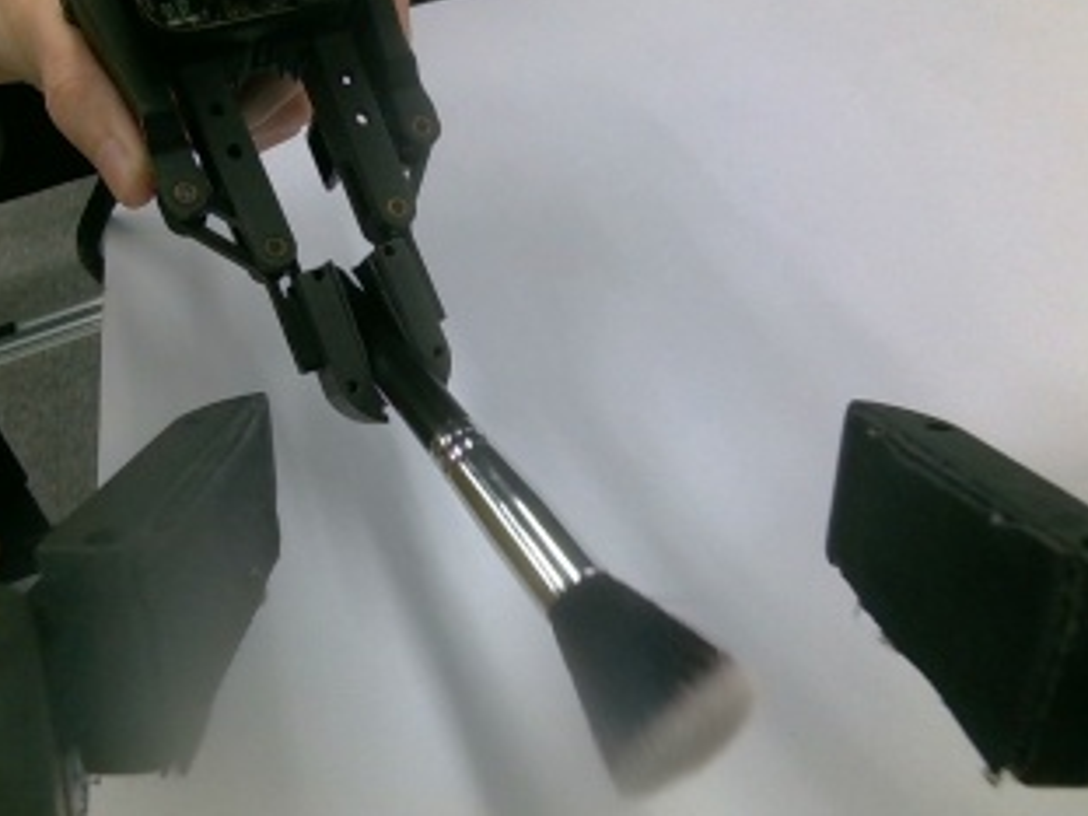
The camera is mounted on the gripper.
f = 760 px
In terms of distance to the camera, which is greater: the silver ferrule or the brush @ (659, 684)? The silver ferrule.
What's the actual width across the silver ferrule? Roughly 1.1 centimetres.
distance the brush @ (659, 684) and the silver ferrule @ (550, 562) Roughly 2.9 centimetres.
